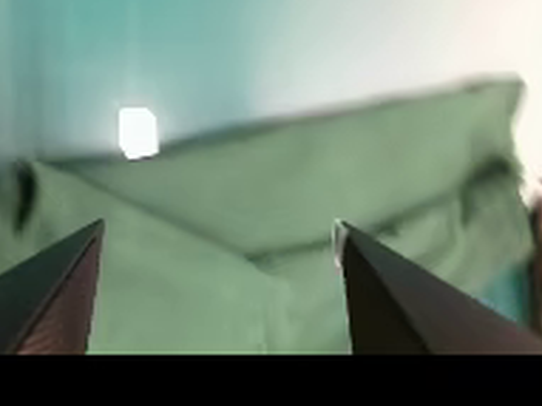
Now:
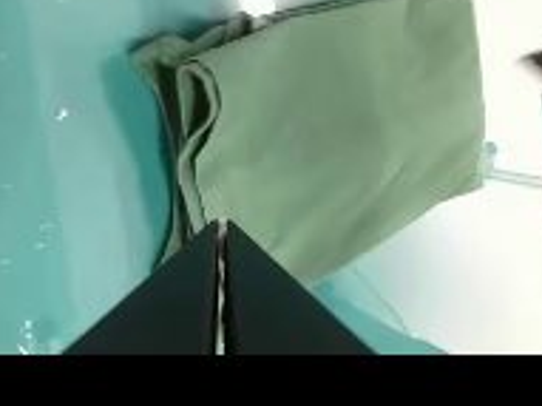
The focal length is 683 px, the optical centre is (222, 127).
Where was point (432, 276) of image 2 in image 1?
out of view
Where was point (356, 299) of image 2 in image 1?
out of view
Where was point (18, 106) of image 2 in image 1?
out of view
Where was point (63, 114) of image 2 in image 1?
out of view
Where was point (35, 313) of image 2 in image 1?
out of view
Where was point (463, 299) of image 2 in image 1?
out of view
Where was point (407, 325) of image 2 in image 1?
out of view
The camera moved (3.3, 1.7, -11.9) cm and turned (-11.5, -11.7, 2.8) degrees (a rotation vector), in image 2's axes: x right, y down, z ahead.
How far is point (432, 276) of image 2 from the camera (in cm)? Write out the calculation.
Match in image 1: out of view, so can't triangulate
Depth ≈ 60.8 cm
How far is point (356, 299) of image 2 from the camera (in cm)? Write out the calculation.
Match in image 1: out of view, so can't triangulate
Depth ≈ 54.8 cm
